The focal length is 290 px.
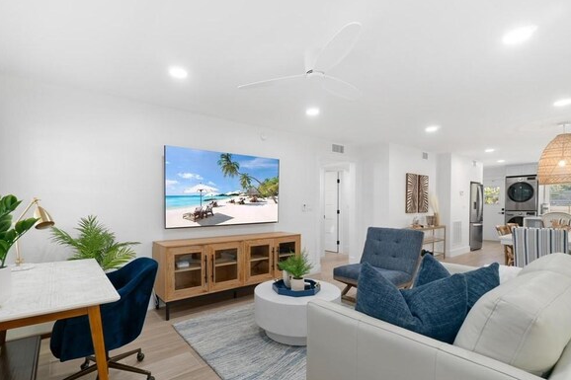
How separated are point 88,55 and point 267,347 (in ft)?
9.20

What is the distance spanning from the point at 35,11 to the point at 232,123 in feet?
8.17

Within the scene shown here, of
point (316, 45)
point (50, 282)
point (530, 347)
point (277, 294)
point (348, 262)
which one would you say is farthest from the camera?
point (348, 262)

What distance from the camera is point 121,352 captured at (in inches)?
94.4

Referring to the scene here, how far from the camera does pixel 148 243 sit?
3368 millimetres

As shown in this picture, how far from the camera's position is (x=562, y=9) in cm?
178

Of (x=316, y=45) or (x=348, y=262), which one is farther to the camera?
(x=348, y=262)

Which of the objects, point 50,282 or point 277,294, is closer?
point 50,282

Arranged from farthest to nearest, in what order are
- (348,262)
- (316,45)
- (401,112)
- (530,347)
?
(348,262) → (401,112) → (316,45) → (530,347)

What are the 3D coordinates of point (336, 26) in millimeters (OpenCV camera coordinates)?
(326, -1055, 1908)

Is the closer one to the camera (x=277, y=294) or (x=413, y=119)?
(x=277, y=294)

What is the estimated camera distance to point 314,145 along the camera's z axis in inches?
202

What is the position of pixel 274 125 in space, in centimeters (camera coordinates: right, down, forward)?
(-17, -96, 438)

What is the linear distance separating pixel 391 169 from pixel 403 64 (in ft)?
11.2

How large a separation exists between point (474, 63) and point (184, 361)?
3.37 metres

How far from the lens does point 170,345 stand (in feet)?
8.22

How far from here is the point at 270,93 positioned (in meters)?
3.10

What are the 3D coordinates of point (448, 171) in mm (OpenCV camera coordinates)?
(3746, -428, 6820)

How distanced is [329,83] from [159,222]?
98.8 inches

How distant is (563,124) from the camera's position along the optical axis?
428 centimetres

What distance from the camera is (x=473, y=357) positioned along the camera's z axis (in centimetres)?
92

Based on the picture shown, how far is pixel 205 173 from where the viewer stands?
372 centimetres

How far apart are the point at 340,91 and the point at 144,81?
1.84 meters
